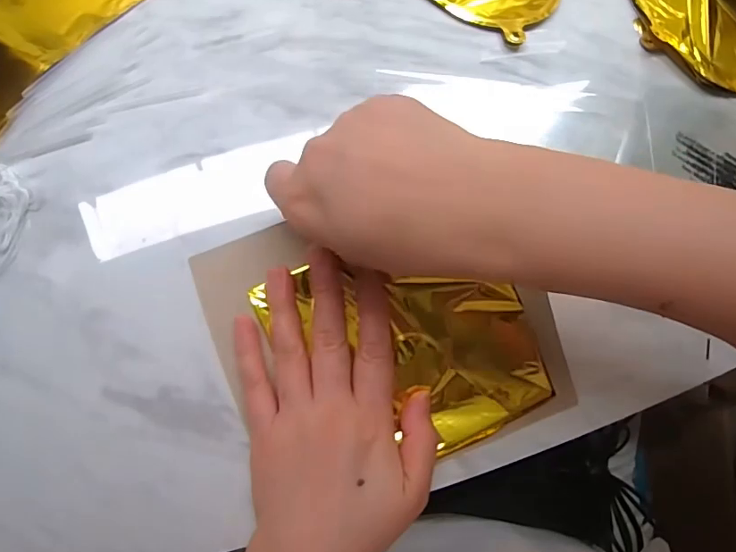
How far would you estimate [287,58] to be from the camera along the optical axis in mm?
342

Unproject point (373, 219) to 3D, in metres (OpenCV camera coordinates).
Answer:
(0.002, -0.023, 0.220)

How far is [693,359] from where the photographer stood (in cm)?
33.0

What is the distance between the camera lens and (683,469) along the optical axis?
672 millimetres

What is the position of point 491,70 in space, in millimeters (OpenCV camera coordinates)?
(80, -142, 352)

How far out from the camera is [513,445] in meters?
0.313

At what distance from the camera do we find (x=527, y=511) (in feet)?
1.305

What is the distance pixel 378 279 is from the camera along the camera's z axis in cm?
31.5

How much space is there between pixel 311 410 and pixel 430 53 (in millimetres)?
241

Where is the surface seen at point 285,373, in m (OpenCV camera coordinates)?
(-0.046, 0.052, 0.294)

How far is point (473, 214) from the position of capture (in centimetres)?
20.2

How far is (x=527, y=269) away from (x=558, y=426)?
165mm

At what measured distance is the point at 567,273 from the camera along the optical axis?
7.54 inches

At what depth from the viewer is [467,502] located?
1.346 feet

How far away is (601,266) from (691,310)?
0.040 m
